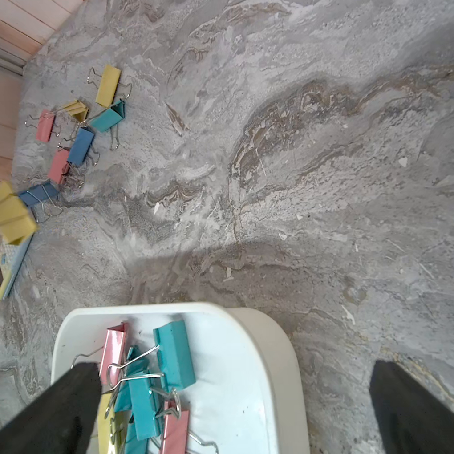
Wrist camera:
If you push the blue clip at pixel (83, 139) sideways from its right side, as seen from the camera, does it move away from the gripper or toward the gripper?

away from the gripper

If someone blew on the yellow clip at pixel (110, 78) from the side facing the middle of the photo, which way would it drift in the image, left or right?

left

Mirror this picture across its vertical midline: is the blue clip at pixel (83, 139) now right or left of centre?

right

